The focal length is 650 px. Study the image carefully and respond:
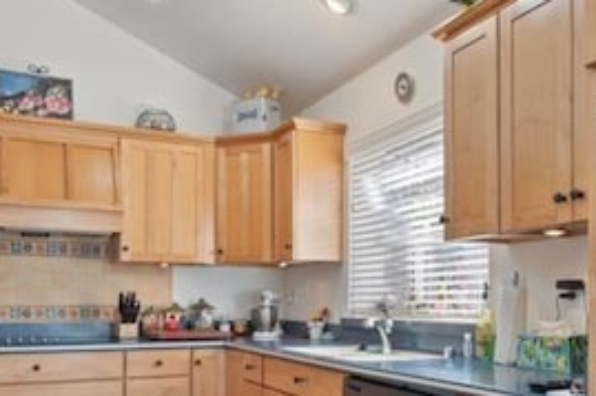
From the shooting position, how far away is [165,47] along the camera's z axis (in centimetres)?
466

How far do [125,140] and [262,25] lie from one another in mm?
1117

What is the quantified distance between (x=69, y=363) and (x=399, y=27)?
8.34 feet

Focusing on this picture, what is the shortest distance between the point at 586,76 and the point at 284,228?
2.54m

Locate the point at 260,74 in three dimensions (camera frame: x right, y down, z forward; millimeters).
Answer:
(-254, -801, 4546)

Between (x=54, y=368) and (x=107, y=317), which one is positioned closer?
(x=54, y=368)

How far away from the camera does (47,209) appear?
386cm

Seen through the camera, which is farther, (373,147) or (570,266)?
(373,147)

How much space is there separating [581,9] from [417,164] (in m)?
1.54

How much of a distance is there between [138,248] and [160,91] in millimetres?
1177

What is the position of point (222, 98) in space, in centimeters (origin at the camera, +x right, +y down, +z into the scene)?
(-55, -69, 487)

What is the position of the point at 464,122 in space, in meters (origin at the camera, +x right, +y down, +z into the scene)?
(0.61, -0.26, 2.48)

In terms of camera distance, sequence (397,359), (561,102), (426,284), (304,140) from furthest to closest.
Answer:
(304,140), (426,284), (397,359), (561,102)

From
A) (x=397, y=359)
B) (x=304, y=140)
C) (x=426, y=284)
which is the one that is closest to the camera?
(x=397, y=359)

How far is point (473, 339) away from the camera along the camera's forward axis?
2872mm

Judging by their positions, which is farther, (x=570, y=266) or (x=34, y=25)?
(x=34, y=25)

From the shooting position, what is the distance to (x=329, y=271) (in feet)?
14.0

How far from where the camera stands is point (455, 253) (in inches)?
124

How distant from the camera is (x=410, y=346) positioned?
331 centimetres

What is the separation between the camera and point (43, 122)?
4.06 m

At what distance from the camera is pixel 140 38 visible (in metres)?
4.67

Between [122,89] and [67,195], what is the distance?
36.9 inches

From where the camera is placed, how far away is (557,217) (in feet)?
6.63
